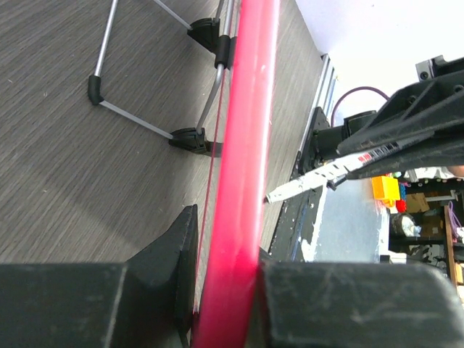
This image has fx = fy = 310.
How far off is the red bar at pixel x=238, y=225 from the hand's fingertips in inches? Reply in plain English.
My estimate: 3.4 in.
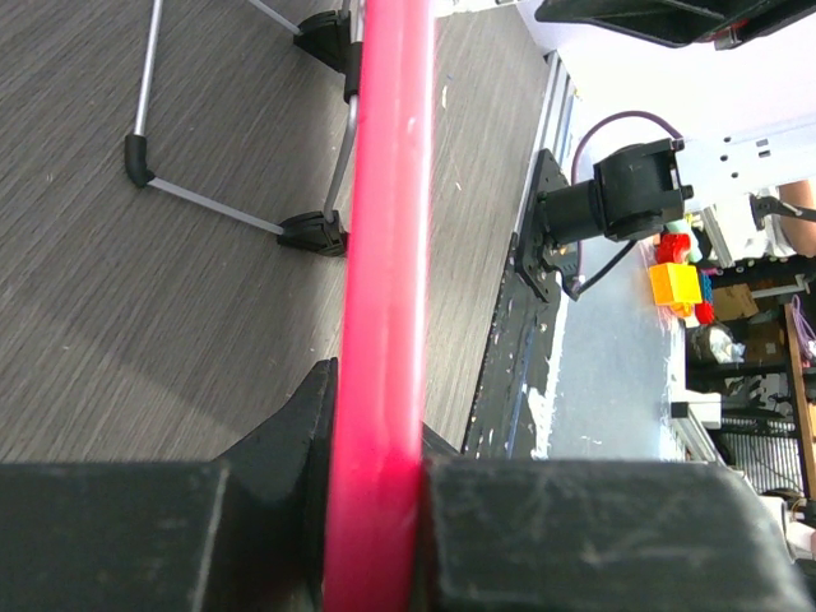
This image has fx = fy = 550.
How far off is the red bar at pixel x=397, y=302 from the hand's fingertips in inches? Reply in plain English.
My estimate: 3.3 in.
